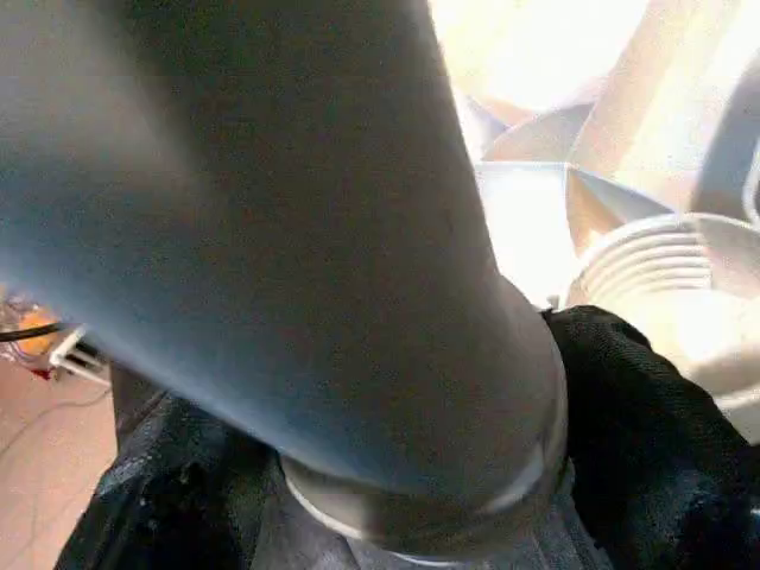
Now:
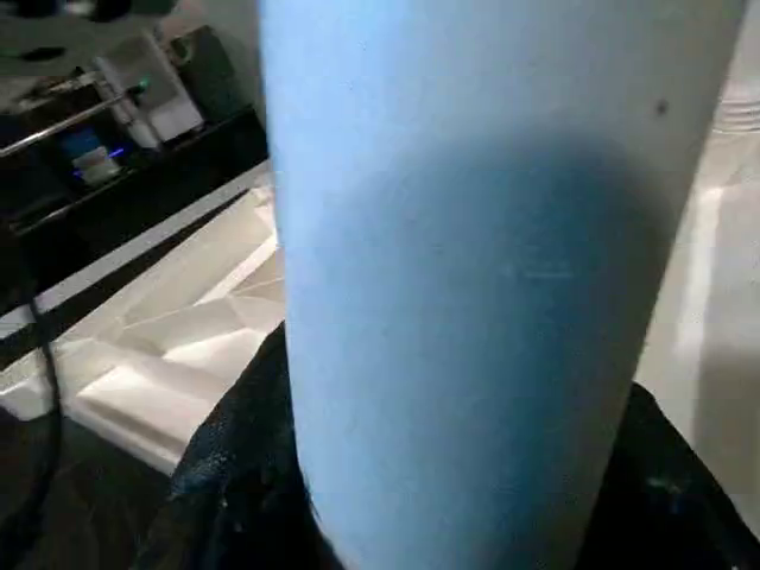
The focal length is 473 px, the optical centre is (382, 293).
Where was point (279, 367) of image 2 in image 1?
on the gripper
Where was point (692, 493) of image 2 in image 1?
on the gripper
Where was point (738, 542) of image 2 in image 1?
on the gripper
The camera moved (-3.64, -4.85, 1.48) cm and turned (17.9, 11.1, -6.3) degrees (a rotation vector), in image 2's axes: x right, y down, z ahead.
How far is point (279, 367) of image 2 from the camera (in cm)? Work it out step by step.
Match in image 1: it moves with the camera, so can't triangulate
Depth by eye ~ 7.8 cm
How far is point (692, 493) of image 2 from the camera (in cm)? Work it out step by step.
Match in image 1: it moves with the camera, so can't triangulate
Depth by eye ~ 6.2 cm
